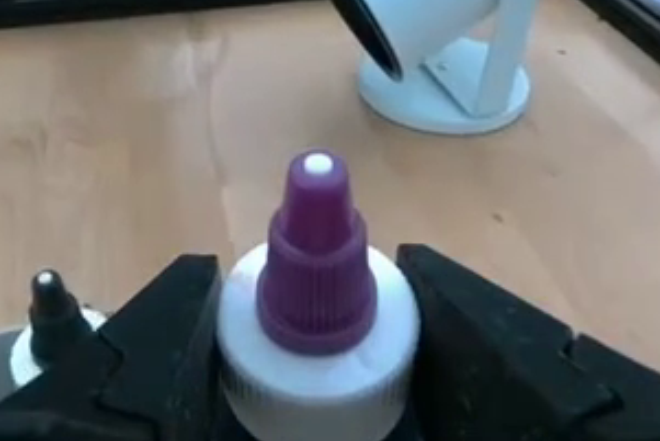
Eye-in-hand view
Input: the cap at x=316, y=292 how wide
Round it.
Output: Around 1 cm.
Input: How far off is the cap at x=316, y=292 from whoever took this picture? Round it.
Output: Around 8 cm.
